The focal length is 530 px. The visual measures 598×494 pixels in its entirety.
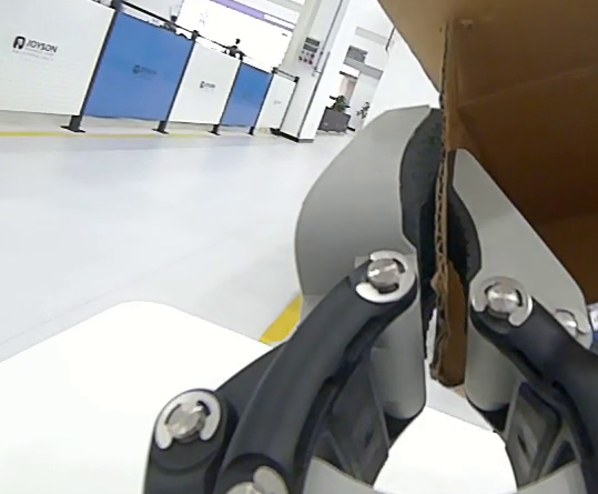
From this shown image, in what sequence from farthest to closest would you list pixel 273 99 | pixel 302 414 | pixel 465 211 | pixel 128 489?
pixel 273 99, pixel 128 489, pixel 465 211, pixel 302 414

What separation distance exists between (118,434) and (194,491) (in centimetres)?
50.1

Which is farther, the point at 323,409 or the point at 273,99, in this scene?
the point at 273,99

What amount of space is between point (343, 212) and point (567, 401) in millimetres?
52

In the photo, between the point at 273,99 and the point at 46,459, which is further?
the point at 273,99

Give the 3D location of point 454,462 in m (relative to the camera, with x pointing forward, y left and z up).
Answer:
(0.623, -0.175, -0.247)

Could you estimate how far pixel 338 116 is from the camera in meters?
7.512

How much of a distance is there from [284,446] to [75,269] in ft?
8.189

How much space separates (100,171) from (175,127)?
2302mm

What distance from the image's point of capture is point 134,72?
4784 millimetres

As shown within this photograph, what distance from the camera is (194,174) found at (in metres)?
4.447

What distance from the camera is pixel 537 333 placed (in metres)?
0.078

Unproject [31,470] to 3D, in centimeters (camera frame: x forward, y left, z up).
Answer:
(47.6, 19.6, -16.4)

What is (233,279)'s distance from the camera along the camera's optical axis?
2815 millimetres

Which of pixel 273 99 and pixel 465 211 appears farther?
pixel 273 99

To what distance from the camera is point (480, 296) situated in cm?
8.6

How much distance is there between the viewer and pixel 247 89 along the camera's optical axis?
6.480 m

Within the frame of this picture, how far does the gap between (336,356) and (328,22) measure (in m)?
7.213

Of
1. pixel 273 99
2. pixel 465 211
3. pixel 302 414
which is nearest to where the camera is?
pixel 302 414

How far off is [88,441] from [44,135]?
3.976 m

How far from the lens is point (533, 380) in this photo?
0.076 m

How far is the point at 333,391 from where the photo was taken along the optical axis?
80 millimetres

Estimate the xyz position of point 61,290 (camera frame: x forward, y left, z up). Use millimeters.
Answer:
(2219, 841, -144)
